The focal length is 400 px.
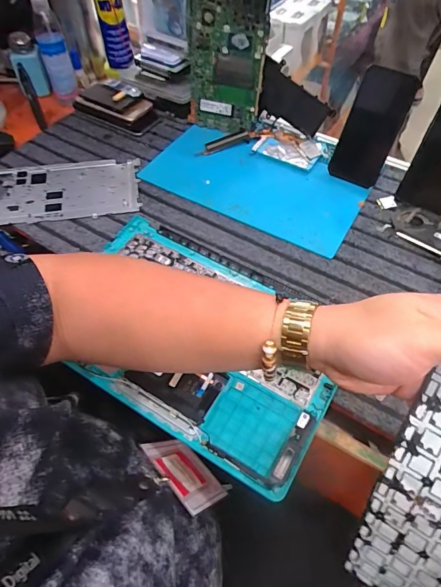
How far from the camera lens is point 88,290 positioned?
33.8cm

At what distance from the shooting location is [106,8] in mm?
775

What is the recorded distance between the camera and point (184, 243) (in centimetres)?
57.2

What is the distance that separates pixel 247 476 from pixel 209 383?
107 mm

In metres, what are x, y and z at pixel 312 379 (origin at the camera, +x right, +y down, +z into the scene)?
(0.106, 0.098, 0.450)

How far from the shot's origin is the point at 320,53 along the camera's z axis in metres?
1.291

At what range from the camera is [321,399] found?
17.20 inches

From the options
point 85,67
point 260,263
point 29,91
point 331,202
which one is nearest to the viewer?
point 260,263

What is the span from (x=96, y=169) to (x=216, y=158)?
0.682ft

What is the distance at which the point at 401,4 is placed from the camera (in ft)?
4.216

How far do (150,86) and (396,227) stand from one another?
0.537 meters

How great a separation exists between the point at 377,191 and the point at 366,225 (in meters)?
0.081

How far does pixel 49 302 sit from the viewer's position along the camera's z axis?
33.7 cm

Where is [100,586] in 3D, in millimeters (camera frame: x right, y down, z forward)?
(-81, 200, 269)

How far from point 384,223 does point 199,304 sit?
0.407 m

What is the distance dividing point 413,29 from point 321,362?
1.544m

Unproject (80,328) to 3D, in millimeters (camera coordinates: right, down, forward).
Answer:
(-123, 31, 348)

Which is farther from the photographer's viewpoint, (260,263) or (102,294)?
(260,263)

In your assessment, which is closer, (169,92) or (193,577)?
(193,577)

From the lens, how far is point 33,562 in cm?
24.9

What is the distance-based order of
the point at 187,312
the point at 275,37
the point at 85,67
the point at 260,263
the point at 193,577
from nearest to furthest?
the point at 187,312
the point at 193,577
the point at 260,263
the point at 85,67
the point at 275,37

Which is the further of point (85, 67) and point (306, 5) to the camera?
point (306, 5)

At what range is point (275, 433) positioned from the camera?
16.52 inches
